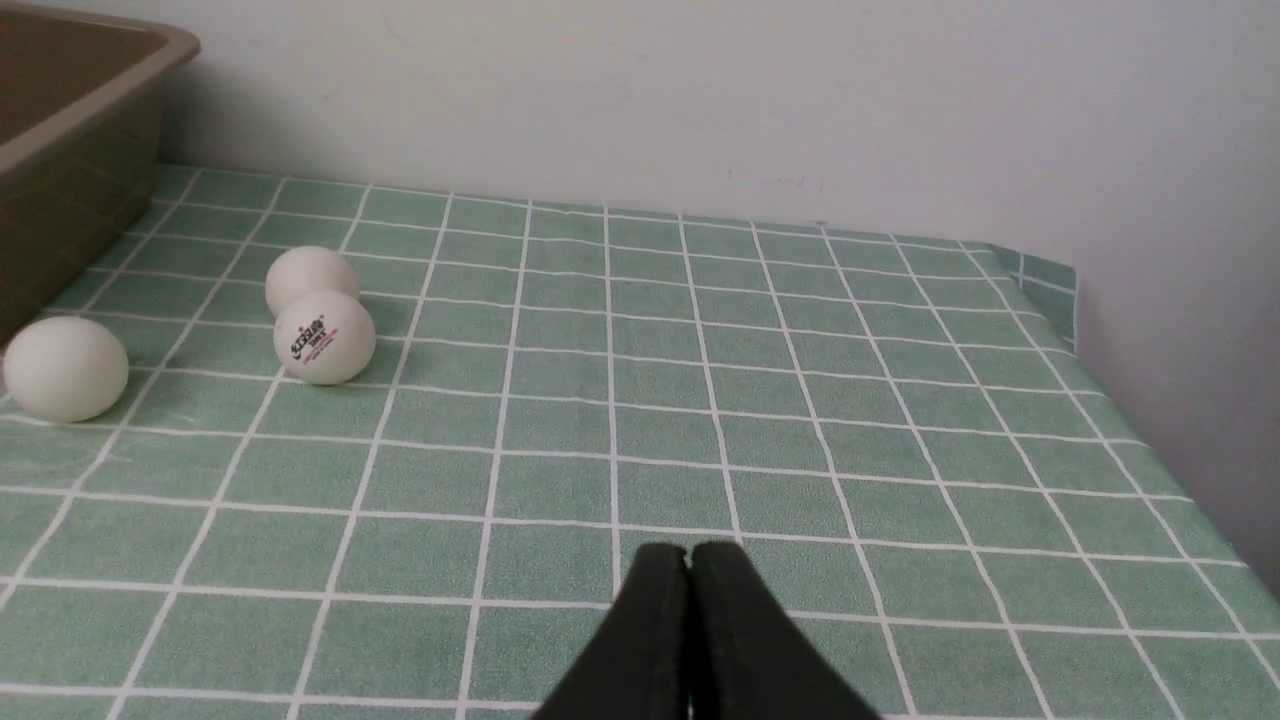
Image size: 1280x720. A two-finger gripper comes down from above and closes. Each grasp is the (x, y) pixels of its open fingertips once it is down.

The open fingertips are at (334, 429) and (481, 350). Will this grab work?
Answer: No

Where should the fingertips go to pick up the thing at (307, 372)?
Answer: [[236, 363], [412, 360]]

